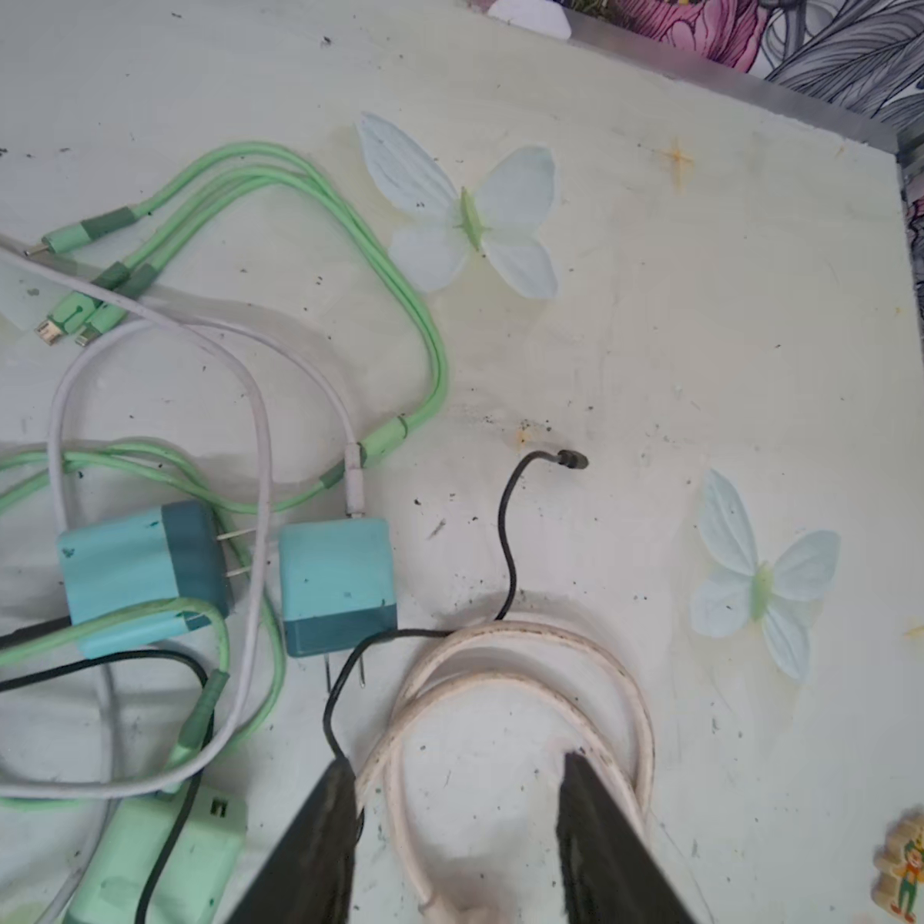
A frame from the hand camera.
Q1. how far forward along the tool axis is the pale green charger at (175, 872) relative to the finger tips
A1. 0.03 metres

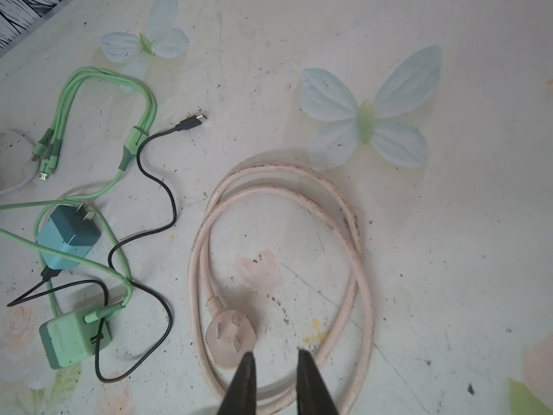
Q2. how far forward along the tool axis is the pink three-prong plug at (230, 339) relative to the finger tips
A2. 0.06 metres

